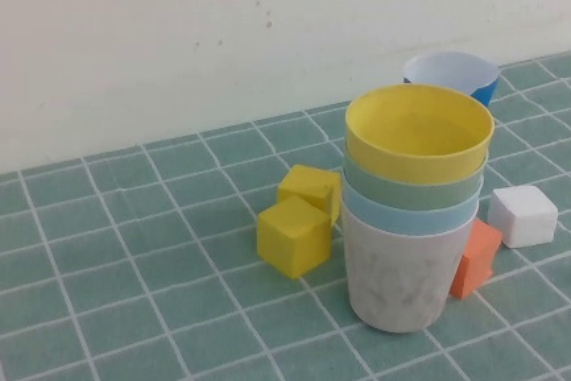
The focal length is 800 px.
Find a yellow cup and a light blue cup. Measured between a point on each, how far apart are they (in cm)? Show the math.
Yellow cup: at (413, 132), depth ~ 45.8 cm
Light blue cup: at (466, 73), depth ~ 49.2 cm
Gap across the image ~ 5.5 cm
Depth gap = 49.2 - 45.8 = 3.4 cm
Distance = sqrt(gap across the image**2 + depth gap**2) = sqrt(5.5**2 + 3.4**2) = 6.5 cm
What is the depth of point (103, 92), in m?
0.630
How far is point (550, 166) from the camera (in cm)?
64.0
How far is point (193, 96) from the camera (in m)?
0.665
